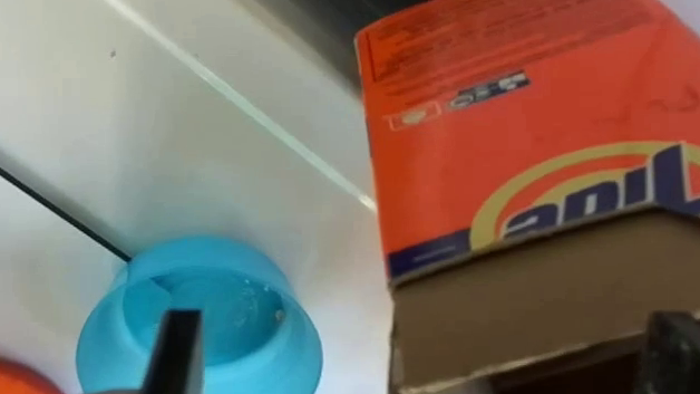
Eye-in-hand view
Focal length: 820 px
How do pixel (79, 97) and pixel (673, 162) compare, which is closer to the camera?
pixel (673, 162)
